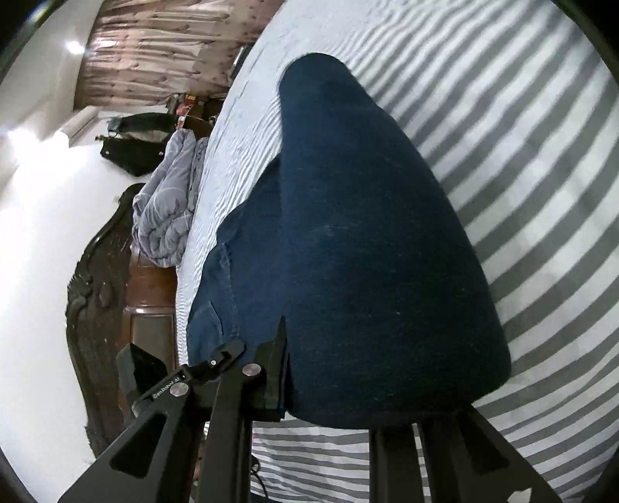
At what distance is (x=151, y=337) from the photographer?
1014mm

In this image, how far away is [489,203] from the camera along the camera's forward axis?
70 millimetres

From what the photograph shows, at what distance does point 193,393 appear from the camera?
69mm

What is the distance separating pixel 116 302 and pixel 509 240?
1563mm

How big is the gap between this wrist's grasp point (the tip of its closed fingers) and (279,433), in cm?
13.8

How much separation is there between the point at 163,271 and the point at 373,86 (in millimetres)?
1457

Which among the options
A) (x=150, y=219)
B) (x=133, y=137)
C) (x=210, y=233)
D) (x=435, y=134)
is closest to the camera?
(x=435, y=134)

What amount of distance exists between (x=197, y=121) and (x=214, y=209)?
7.649ft

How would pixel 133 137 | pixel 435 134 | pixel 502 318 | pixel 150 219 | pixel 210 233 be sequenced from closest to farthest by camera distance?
pixel 502 318
pixel 435 134
pixel 210 233
pixel 150 219
pixel 133 137

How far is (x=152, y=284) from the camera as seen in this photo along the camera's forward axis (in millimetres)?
1184

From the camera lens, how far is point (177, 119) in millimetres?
1754

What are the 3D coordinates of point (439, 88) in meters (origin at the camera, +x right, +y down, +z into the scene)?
(0.070, -0.090, 0.084)

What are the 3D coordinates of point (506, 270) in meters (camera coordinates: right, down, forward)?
(0.073, 0.003, 0.063)

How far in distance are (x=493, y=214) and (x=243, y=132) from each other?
44.9cm

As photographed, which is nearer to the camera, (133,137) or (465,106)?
(465,106)

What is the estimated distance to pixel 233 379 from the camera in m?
0.074

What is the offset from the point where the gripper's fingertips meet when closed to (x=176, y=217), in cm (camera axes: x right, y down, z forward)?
(-57.3, -22.8, 80.5)

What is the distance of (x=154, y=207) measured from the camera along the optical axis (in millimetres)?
863

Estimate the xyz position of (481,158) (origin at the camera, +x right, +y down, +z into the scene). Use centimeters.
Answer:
(7.3, -4.3, 7.2)

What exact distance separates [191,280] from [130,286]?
2.687 ft

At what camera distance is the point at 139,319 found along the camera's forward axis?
104.2 cm

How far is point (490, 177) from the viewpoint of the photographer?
0.069 metres

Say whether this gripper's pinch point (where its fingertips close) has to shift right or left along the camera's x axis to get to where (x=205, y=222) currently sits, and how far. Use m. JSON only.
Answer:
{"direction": "left", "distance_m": 0.267}

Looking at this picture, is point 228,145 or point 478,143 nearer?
point 478,143

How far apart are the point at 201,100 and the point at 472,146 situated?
352.5 centimetres

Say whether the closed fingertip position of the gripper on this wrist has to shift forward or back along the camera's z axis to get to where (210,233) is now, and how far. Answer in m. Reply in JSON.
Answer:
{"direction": "forward", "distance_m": 0.362}

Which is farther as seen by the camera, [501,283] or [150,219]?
[150,219]
